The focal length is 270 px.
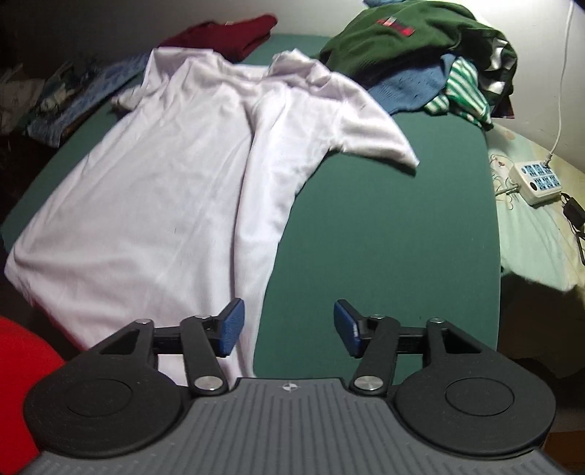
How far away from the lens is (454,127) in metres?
0.34

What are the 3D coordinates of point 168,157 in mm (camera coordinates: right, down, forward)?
(-163, -106, 326)

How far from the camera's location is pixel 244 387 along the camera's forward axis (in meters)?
0.06

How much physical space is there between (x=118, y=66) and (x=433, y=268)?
3.386ft

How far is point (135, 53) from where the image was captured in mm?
727

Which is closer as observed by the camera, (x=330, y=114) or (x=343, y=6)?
(x=330, y=114)

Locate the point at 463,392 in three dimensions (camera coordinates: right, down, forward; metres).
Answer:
(0.039, 0.035, 0.045)

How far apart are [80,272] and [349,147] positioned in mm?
353

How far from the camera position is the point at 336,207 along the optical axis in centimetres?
27.4

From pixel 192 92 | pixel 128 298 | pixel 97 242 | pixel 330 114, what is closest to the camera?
pixel 128 298

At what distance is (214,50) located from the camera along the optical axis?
0.47 metres

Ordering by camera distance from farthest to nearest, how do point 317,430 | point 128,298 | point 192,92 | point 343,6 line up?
point 343,6
point 192,92
point 128,298
point 317,430

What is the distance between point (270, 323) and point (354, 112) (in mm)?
284

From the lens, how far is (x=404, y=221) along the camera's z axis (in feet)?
0.86

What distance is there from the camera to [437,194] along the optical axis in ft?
0.91

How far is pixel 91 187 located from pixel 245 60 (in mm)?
413

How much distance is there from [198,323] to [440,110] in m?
0.44

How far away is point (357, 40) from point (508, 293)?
0.52 metres

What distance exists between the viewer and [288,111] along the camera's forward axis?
34.0cm

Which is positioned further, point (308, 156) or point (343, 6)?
point (343, 6)

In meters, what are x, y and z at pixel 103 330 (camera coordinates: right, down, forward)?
(-0.183, 0.091, 0.209)

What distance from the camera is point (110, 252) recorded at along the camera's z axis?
25.6 cm

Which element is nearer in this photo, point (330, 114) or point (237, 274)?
point (237, 274)
